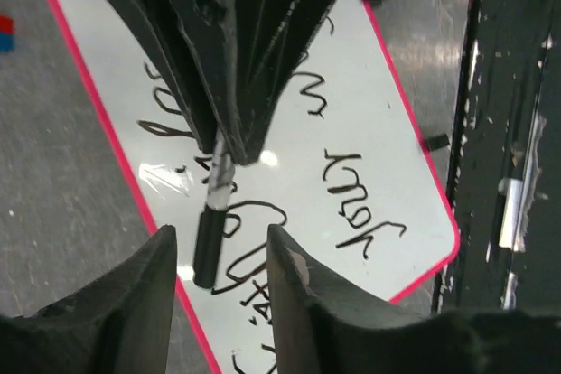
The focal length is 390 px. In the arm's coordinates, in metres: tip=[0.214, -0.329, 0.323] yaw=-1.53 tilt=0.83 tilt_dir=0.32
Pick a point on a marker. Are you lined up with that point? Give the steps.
Marker: at (210, 236)
Spot straight below the gripper: (284, 188)
Error right in the image ≈ -0.011 m
Error up in the image ≈ -0.007 m
Image right, in the arm's axes = (cos(yaw), sin(yaw)) = (cos(-1.53), sin(-1.53)) = (0.041, -0.999)
Image up, in the arm's axes = (-sin(yaw), cos(yaw)) = (0.999, 0.041)
Move = error right · image right + error up · image up = -0.011 · (0.041, -0.999) + (-0.007) · (0.999, 0.041) = (-0.007, 0.011) m
Goal = tip + move = (0.214, -0.329) + (-0.007, 0.011) = (0.207, -0.318) m
Distance to move = √((-0.007)² + 0.011²) = 0.013 m
Lined up (within 0.02 m)? 0.013 < 0.02, so yes
